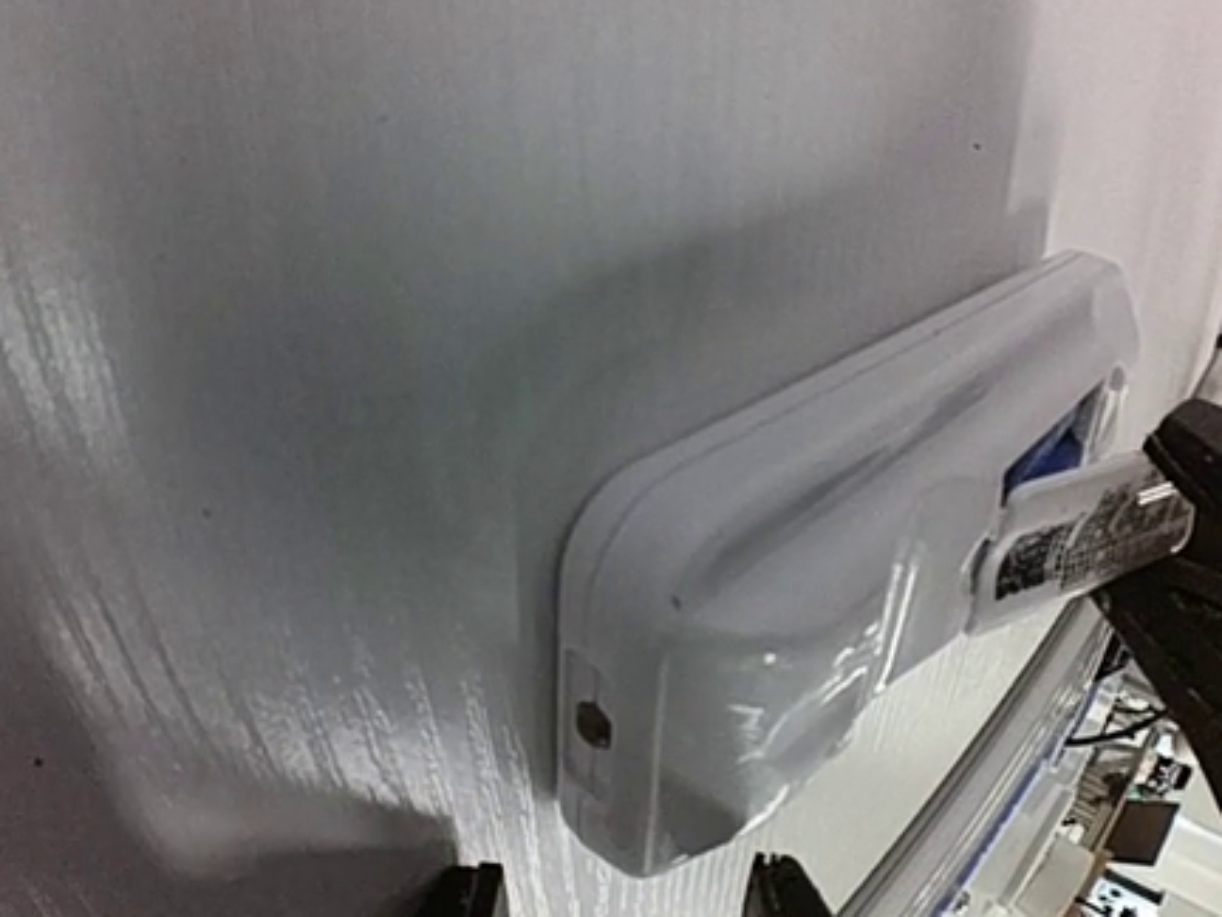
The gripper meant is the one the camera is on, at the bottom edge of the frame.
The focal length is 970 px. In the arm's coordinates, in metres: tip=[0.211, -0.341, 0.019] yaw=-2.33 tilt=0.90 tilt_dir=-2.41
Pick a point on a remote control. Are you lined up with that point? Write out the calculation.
Remote control: at (830, 570)
Going straight down, the gripper lands at: (529, 851)
Gap right in the picture: about 0.023 m
Gap up in the picture: about 0.035 m
Picture right, in the arm's axes = (cos(yaw), sin(yaw)) = (cos(-2.33), sin(-2.33)) = (-0.688, -0.725)
Picture up, in the arm's axes = (-sin(yaw), cos(yaw)) = (0.725, -0.688)
Move = gap right * picture right + gap up * picture up = 0.023 * (-0.688, -0.725) + 0.035 * (0.725, -0.688) = (0.010, -0.041) m
New position = tip + move = (0.211, -0.341) + (0.010, -0.041) = (0.221, -0.382) m
Length of the move = sqrt(0.010^2 + (-0.041)^2) = 0.042 m
Lined up (within 0.02 m)? 0.042 >= 0.02, so no
